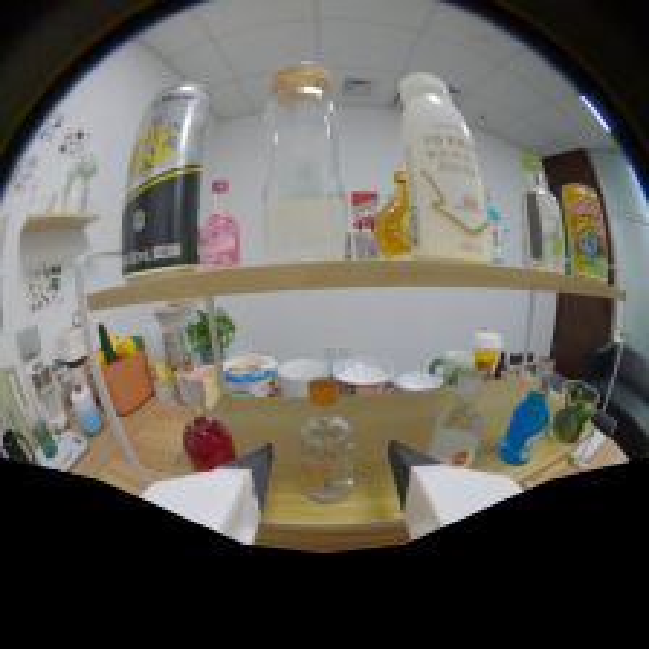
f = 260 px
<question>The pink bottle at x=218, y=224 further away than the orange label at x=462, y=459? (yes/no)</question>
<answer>Yes</answer>
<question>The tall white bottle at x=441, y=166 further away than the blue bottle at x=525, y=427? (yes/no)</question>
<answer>No</answer>
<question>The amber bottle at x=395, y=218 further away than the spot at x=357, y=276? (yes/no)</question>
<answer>Yes</answer>
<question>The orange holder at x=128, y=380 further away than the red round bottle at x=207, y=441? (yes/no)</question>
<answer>Yes</answer>
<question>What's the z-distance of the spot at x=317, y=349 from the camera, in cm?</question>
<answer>Depth: 206.2 cm.</answer>
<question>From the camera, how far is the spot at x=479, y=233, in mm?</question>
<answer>About 113 mm from the camera.</answer>
